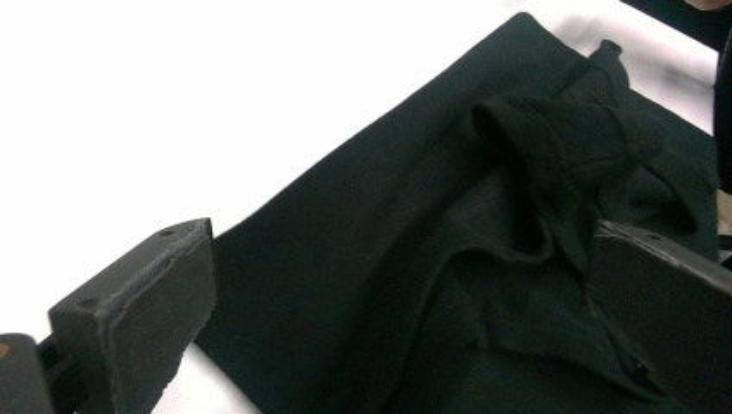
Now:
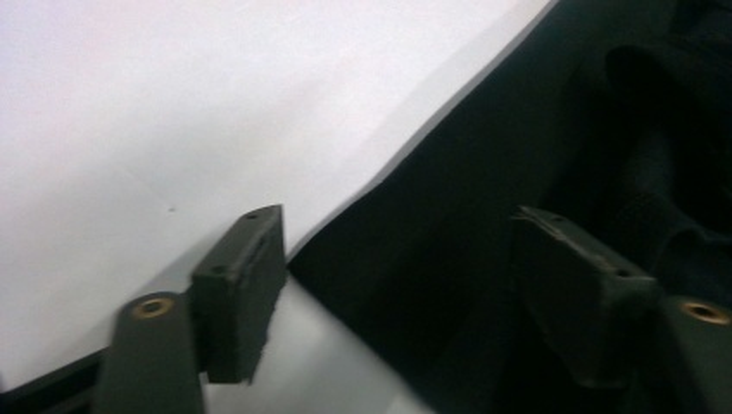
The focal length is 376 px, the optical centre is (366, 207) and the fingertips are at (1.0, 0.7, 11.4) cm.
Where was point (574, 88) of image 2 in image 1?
[449, 138]
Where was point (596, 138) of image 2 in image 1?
[464, 180]
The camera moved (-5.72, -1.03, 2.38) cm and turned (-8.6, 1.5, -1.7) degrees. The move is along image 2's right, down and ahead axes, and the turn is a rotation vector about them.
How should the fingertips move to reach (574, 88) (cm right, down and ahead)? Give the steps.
Match in image 1: (449, 138)
Lens distortion: small
Corrected for the turn = (449, 138) rotated by (8.6, -1.5, 1.7) degrees = (445, 81)
Disparity in x = 445 - 574 = -129 px
Pixels from centre = 445 - 366 = 79 px
Depth = (focal length × move right - pixels from centre × move ahead) / disparity = (376 × (-5.72) - 79 × 2.38) / (-129) = (-2150.72 - 188.02) / (-129) = -2338.74 / (-129) = 18.1 cm
Right of the camera = (x - centre x) × depth / focal length = (574 - 366) × 18.1 / 376 = 10.0 cm
Down from the camera = (y - centre y) × depth / focal length = (88 - 207) × 18.1 / 376 = -5.7 cm
From the fingertips = (right, down, depth) - fingertips = (10.0, -5.7, 18.1) - (1.0, 0.7, 11.4) = (9.0, -6.4, 6.7) cm
Would closing now pinch that exact spot? no
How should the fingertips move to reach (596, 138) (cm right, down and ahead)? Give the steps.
Match in image 1: (464, 180)
Lens distortion: small
Corrected for the turn = (464, 180) rotated by (8.6, -1.5, 1.7) degrees = (457, 125)
Disparity in x = 457 - 596 = -139 px
Pixels from centre = 457 - 366 = 91 px
Depth = (focal length × move right - pixels from centre × move ahead) / disparity = (376 × (-5.72) - 91 × 2.38) / (-139) = (-2150.72 - 216.58) / (-139) = -2367.3 / (-139) = 17.0 cm
Right of the camera = (x - centre x) × depth / focal length = (596 - 366) × 17.0 / 376 = 10.4 cm
Down from the camera = (y - centre y) × depth / focal length = (138 - 207) × 17.0 / 376 = -3.1 cm
From the fingertips = (right, down, depth) - fingertips = (10.4, -3.1, 17.0) - (1.0, 0.7, 11.4) = (9.4, -3.8, 5.6) cm
Would closing now pinch that exact spot? no
